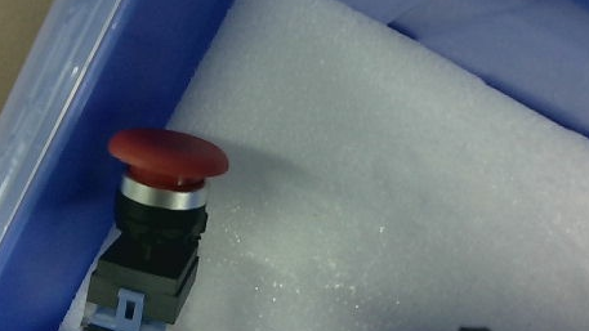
true distance the white foam sheet at (397,206) to the red-capped button at (165,159): 0.087 m
the red-capped button observed depth: 0.176 m
the red-capped button tip-to-tip length: 0.036 m
